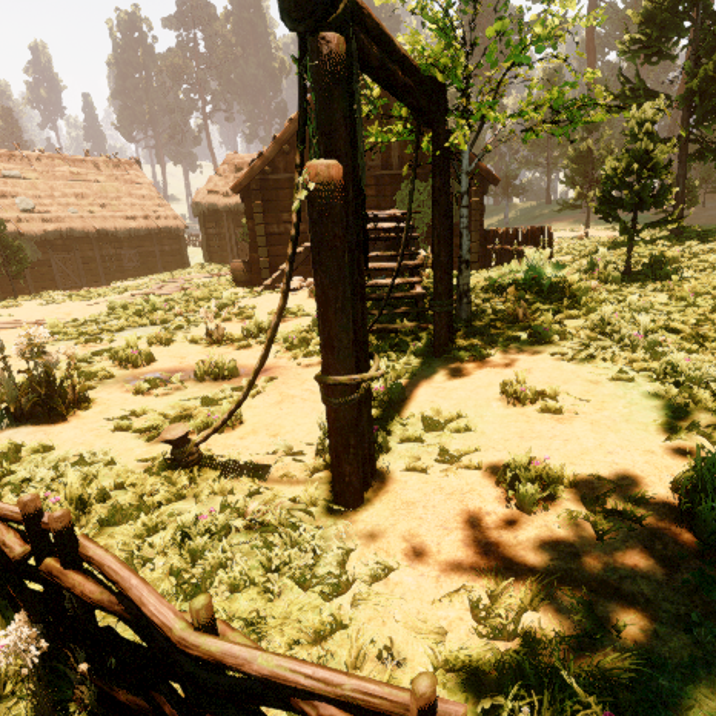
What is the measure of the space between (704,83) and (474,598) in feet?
52.9

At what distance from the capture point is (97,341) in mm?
9945

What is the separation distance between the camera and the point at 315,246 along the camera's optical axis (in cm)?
329

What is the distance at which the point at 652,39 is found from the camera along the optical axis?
14622mm

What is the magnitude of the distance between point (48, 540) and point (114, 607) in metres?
0.59

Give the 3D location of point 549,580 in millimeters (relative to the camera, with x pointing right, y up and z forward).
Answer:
(1104, -1286, 2670)

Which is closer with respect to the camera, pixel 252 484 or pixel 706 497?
pixel 706 497

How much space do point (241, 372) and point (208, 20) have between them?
85.6 m

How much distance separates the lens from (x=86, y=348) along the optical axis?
374 inches

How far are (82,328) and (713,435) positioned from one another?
11.6 meters

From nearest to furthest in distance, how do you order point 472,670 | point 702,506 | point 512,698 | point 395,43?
point 512,698 → point 472,670 → point 702,506 → point 395,43

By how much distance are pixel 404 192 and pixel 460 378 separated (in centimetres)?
1323

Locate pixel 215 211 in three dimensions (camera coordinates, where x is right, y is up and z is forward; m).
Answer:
(-8.70, 8.89, 31.98)

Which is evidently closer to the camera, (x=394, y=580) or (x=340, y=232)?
(x=394, y=580)

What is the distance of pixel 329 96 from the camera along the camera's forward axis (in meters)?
3.25

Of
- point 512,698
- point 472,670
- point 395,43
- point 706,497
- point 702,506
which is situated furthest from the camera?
point 395,43

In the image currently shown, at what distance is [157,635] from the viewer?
1.84m

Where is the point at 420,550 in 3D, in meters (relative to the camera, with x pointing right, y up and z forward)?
(0.42, -1.31, 3.19)

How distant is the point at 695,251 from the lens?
12672mm

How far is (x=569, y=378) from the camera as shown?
5.52 metres

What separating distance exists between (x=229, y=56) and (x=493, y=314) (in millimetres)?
81394

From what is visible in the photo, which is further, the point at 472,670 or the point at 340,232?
the point at 340,232

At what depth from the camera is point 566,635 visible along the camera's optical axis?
236 cm
